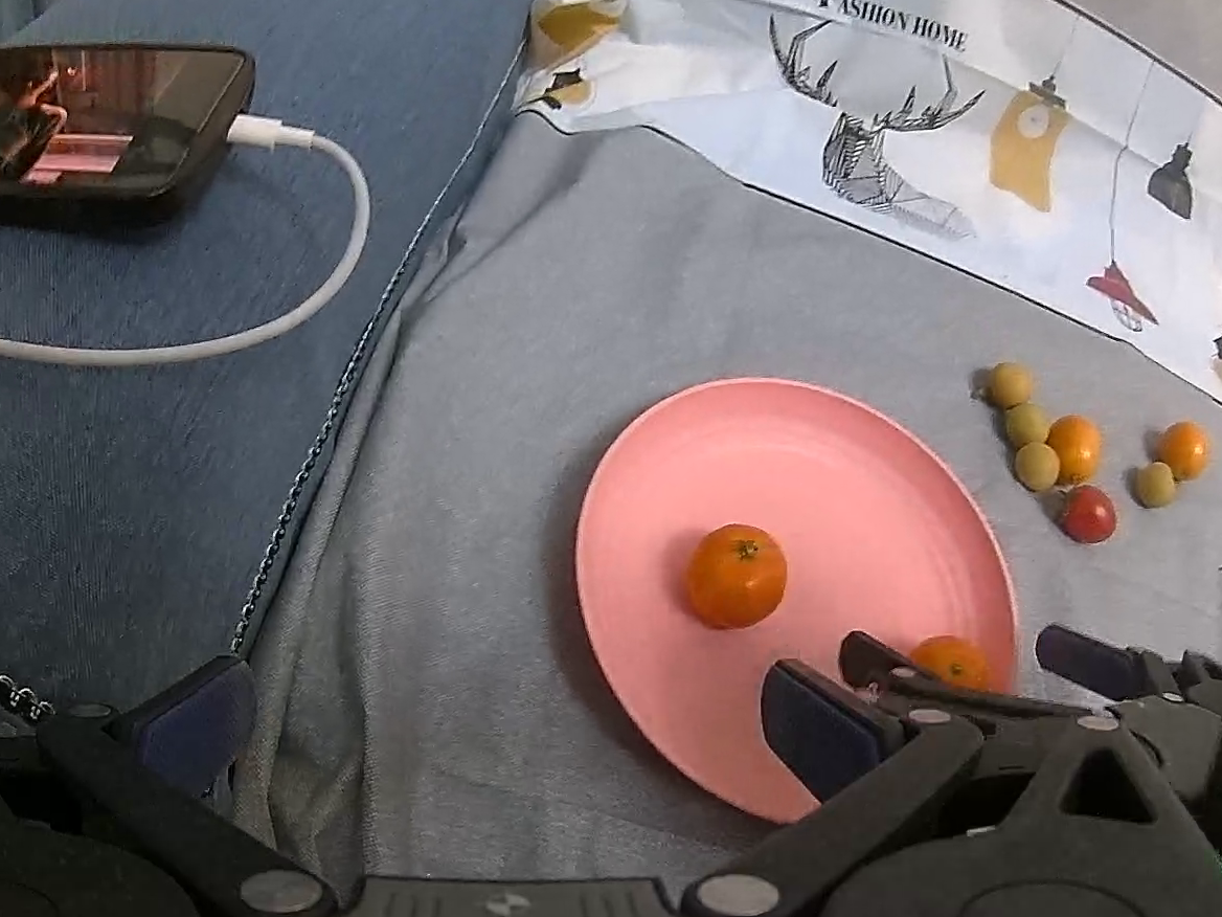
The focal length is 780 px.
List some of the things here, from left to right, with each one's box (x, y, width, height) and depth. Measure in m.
- pink plate: [576, 379, 441, 443]; 0.318 m
- small orange tomato: [685, 524, 103, 105]; 0.271 m
- small orange tomato: [910, 635, 81, 55]; 0.260 m
- small olive-green fruit: [987, 362, 47, 48]; 0.380 m
- small olive-green fruit: [1004, 403, 47, 46]; 0.370 m
- small olive-green fruit: [1014, 442, 47, 50]; 0.353 m
- small orange tomato: [1046, 415, 56, 71]; 0.351 m
- red cherry tomato: [1059, 485, 58, 58]; 0.329 m
- small olive-green fruit: [1133, 462, 44, 47]; 0.350 m

